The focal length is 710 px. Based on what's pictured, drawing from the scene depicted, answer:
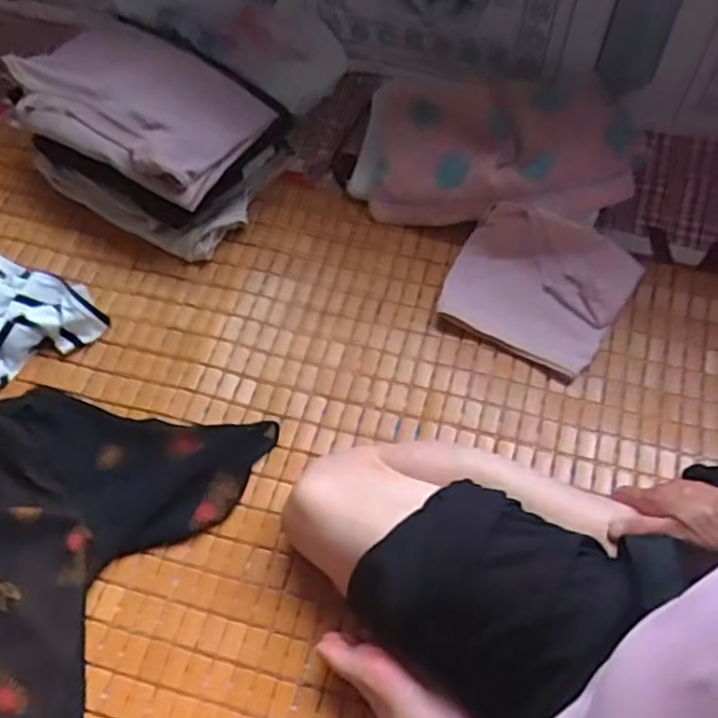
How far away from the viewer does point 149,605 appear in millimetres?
667

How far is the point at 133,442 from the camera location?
0.744 metres

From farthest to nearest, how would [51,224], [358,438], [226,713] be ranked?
[51,224] → [358,438] → [226,713]

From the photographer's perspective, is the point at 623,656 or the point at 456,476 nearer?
the point at 623,656

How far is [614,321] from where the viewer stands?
80.5cm

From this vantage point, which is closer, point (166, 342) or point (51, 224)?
point (166, 342)

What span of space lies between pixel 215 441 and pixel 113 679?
0.782ft

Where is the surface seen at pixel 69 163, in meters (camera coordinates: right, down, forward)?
(-0.371, -0.250, 0.915)

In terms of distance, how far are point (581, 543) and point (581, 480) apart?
0.165 meters

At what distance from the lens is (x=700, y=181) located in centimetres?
86.2

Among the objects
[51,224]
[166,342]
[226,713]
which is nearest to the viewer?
[226,713]

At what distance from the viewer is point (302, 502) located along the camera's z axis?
62.3 cm

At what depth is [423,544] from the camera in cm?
55.2

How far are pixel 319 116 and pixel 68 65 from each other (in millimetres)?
312

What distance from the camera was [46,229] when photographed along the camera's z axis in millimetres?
910

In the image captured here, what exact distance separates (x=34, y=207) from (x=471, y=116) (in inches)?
22.45

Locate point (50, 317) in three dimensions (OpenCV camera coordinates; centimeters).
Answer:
(-34.2, -4.6, 79.4)

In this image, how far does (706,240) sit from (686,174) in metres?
0.082

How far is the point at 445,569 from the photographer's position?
1.773ft

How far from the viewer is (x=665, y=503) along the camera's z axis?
59.8 cm

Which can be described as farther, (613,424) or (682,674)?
(613,424)

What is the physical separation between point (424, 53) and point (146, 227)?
0.417 metres

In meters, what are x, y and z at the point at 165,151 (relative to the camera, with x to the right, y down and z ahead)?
(-0.224, -0.240, 0.827)
